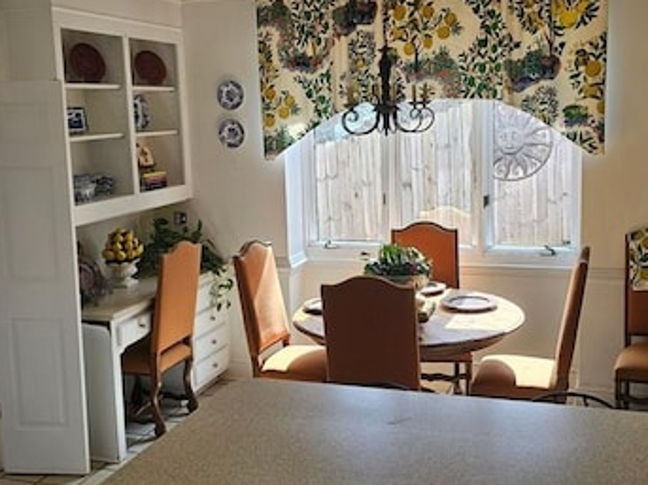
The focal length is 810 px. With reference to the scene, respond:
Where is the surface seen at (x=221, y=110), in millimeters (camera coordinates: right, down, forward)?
(-644, -834, 5078)

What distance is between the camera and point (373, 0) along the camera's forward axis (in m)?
4.62

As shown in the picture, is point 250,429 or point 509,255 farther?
point 509,255

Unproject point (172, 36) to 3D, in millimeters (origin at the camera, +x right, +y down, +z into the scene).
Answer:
(-929, -1265, 4930)

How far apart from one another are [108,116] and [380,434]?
3.04 meters

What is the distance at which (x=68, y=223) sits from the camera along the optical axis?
12.5ft

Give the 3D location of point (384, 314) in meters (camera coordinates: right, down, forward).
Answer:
(0.25, 0.29, 3.36)

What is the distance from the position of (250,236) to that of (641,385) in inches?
96.1

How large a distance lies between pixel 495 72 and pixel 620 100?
2.22 ft

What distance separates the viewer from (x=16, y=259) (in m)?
3.86

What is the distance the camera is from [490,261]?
16.0 ft

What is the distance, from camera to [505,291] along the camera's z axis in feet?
15.9

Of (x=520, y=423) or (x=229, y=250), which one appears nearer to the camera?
(x=520, y=423)

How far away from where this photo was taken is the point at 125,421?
4.62 m

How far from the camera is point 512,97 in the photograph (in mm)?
4483

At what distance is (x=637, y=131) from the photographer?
14.4 ft

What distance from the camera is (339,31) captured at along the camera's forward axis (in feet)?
15.5

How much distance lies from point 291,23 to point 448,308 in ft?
6.36

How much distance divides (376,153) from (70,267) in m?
2.11

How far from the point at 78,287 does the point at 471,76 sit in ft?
7.84

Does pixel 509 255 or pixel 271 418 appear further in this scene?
pixel 509 255
